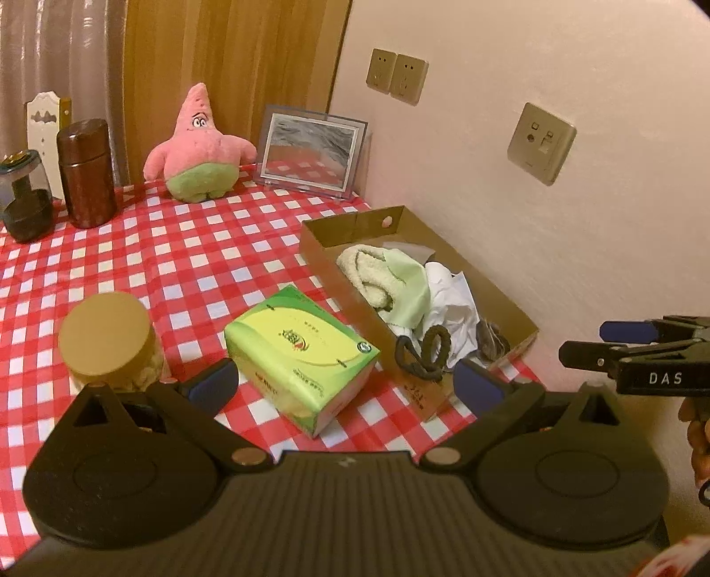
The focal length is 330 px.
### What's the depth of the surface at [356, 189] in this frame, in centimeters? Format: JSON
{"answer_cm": 75}

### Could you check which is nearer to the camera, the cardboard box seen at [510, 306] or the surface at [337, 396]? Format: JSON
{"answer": "surface at [337, 396]"}

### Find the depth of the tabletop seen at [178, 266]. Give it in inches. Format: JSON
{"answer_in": 18}

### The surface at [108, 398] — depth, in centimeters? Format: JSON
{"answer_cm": 7}

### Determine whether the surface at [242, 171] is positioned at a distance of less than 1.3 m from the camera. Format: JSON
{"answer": true}

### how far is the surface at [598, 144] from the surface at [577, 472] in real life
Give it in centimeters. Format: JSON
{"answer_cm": 41}

